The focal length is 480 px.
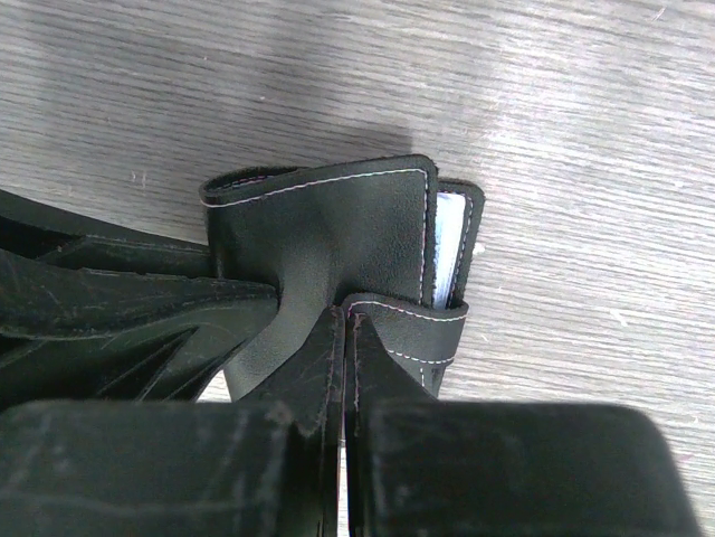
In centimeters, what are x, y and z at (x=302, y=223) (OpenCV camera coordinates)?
(-1.6, -1.3, 13.6)

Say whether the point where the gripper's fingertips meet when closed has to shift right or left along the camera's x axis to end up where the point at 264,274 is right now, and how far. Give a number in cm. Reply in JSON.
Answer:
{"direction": "left", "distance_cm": 2.4}

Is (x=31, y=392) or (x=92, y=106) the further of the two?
(x=92, y=106)

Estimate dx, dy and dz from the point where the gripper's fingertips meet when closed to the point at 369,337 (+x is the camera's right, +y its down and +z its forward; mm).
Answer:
(7, 0, -28)

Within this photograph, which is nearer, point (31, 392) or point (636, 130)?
point (31, 392)

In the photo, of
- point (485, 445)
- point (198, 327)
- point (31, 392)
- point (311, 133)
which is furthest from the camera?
point (311, 133)

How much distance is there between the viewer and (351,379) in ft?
0.305

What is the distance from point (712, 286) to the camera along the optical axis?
0.564ft

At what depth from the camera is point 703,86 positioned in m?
0.137

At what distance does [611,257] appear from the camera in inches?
6.49

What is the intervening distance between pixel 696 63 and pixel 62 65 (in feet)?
0.574

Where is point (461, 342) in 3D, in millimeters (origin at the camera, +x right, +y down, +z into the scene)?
(39, 28, 181)

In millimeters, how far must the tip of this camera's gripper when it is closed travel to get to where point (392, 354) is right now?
19

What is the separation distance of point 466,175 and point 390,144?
0.084 ft

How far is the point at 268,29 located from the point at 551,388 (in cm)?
16.6

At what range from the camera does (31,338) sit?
6.4 cm

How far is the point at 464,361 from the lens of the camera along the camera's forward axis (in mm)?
186

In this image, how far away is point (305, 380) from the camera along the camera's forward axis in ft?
0.298

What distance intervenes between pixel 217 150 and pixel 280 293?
0.154ft

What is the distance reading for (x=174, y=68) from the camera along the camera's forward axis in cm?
13.1

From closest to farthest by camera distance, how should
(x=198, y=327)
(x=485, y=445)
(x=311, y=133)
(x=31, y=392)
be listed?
(x=485, y=445), (x=31, y=392), (x=198, y=327), (x=311, y=133)

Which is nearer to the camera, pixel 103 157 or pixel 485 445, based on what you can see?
pixel 485 445

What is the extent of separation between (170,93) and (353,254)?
0.224 feet

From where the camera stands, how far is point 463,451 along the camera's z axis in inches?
1.27

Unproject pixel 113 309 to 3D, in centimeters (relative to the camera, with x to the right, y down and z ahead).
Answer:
(-4.5, 0.7, 8.8)

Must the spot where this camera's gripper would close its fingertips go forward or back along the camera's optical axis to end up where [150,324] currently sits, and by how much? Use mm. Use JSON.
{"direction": "back", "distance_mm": 54}

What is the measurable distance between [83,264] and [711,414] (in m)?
0.242
